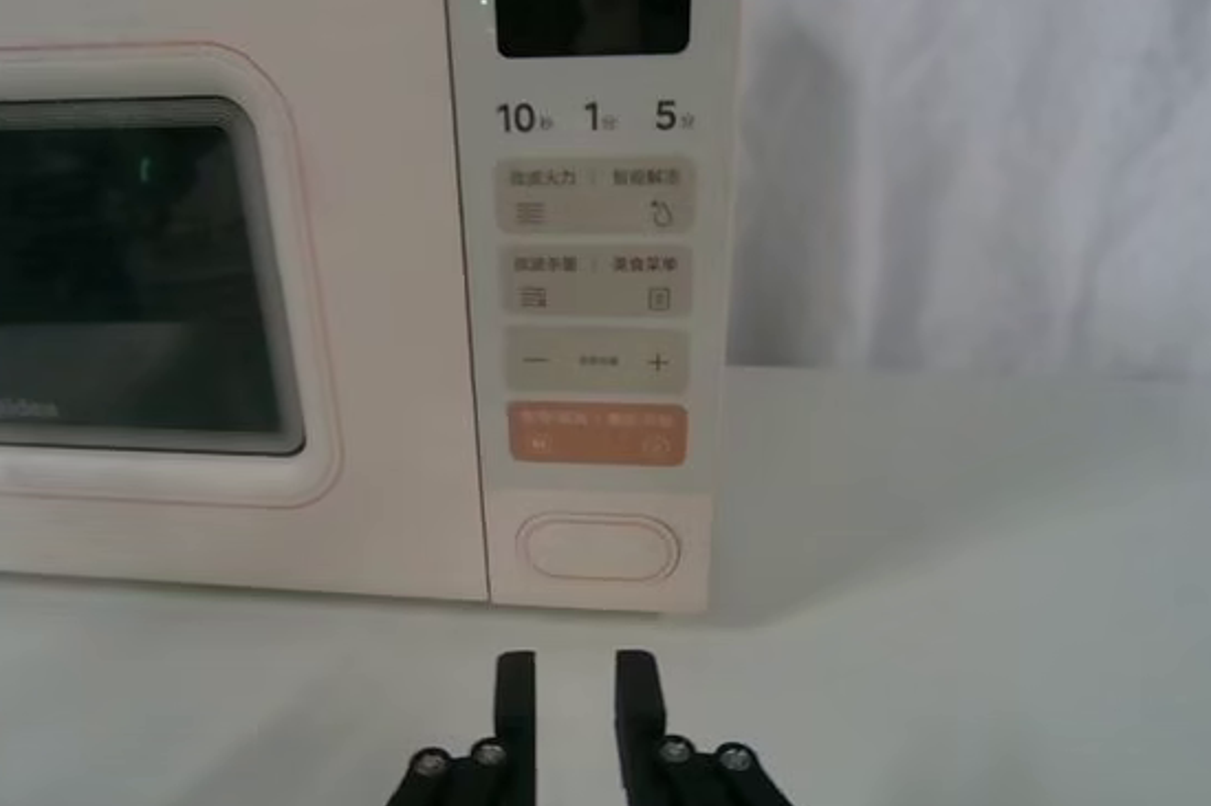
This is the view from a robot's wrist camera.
The longest side of the button seen at column 626, row 547 is approximately 57 mm.
Of the button seen at column 626, row 547 and the black display seen at column 558, row 7, the camera is farther from the button.
The 3D distance between the button seen at column 626, row 547 and the black display seen at column 558, row 7 comes to 176 mm.
